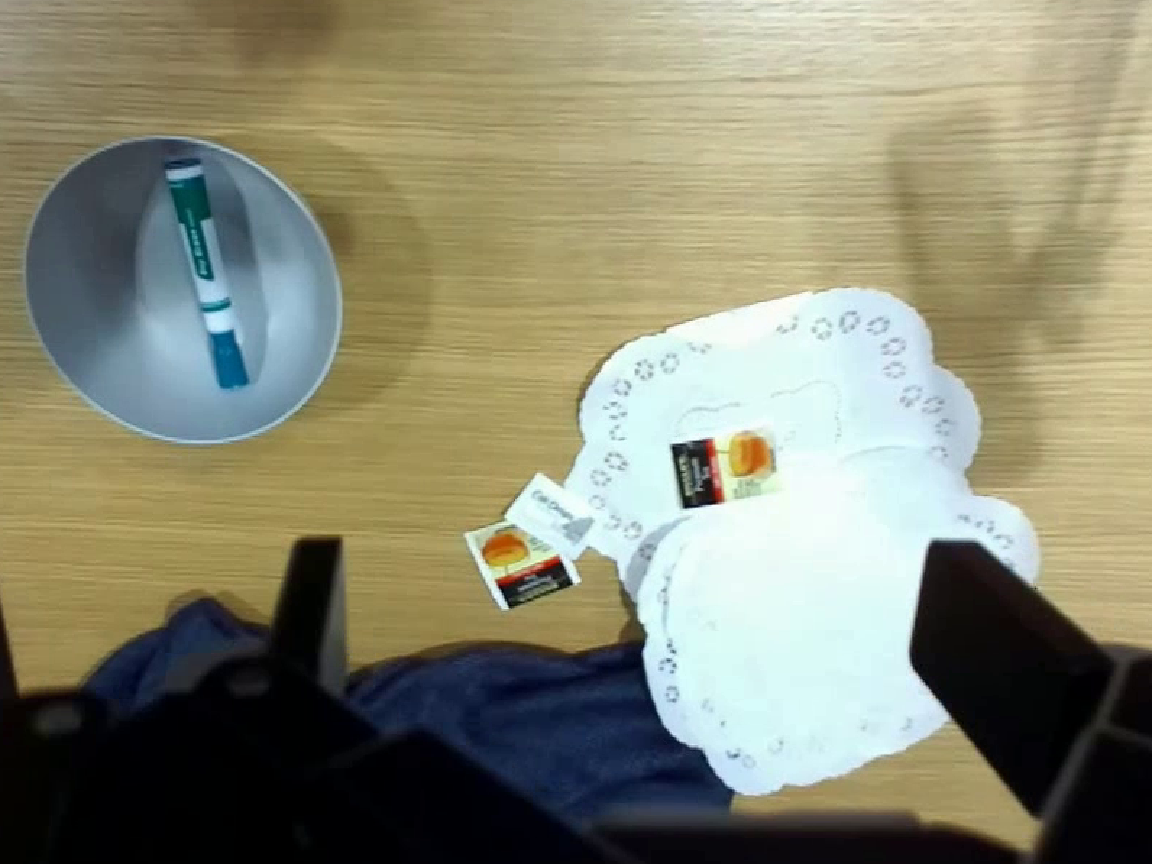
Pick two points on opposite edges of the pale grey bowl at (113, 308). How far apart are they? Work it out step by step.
True span: about 16.8 cm
Opposite edges: (182, 139), (182, 443)
Span in pixels = 443 - 139 = 304 px
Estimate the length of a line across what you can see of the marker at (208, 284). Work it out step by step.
True span: about 13.4 cm
Opposite edges: (181, 158), (232, 389)
Span in pixels = sqrt((232 - 181)^2 + (389 - 158)^2) = 237 px
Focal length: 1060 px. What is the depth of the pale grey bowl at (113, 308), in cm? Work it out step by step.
Distance from the camera = focal length * true span / span in pixels = 1060 * 16.8 / 304 = 58.6 cm
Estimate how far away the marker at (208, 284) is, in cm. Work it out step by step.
Distance from the camera = focal length * true span / span in pixels = 1060 * 13.4 / 237 = 59.9 cm
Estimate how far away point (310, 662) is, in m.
0.126
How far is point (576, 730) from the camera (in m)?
0.704
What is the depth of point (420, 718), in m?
0.717
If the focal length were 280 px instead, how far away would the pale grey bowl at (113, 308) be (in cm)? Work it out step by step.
Distance from the camera = focal length * true span / span in pixels = 280 * 16.8 / 304 = 15.5 cm
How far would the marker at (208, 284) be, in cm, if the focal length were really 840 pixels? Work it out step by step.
Distance from the camera = focal length * true span / span in pixels = 840 * 13.4 / 237 = 47.5 cm
